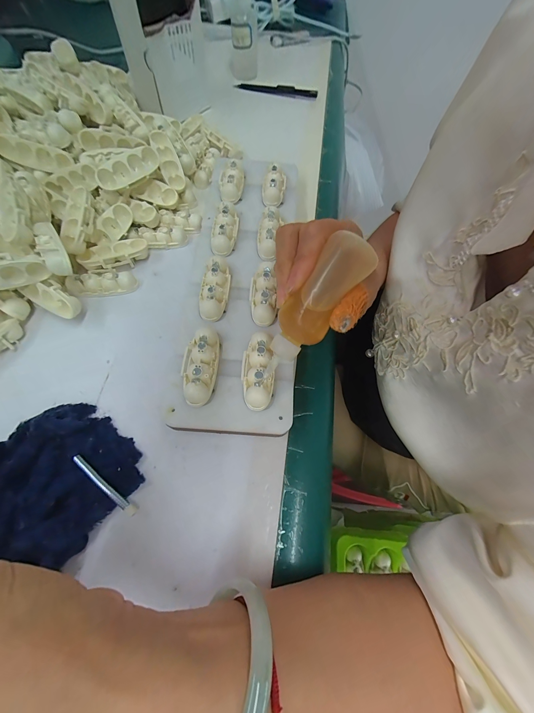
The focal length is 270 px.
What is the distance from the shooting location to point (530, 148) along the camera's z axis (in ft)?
0.589

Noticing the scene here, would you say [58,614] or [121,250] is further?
[121,250]

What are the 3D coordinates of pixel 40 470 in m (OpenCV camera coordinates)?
(-0.159, 0.080, 0.190)

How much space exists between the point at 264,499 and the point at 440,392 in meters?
0.169

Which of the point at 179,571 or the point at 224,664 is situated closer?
the point at 224,664

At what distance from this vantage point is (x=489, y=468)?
195 mm

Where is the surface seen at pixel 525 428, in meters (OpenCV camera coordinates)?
(0.168, 0.047, 0.176)

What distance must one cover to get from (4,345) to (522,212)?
0.382m

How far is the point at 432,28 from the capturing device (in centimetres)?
86.5

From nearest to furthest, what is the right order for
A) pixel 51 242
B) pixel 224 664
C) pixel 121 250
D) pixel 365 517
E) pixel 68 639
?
pixel 68 639
pixel 224 664
pixel 51 242
pixel 121 250
pixel 365 517

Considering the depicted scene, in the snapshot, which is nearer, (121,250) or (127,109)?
(121,250)

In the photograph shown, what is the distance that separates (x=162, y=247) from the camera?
0.940 feet

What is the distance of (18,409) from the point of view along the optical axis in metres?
0.216

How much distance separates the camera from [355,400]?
37.2cm

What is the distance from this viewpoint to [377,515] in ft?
1.487

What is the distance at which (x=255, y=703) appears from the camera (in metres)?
0.100

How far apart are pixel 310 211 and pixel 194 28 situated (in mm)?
262

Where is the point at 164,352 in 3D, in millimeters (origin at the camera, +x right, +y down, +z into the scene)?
(-91, -3, 241)

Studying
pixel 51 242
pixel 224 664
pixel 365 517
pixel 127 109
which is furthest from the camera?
pixel 365 517

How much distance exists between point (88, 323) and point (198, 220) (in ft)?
0.509

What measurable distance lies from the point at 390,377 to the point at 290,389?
119 millimetres

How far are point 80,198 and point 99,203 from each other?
0.066 ft

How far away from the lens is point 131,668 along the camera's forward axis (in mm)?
88
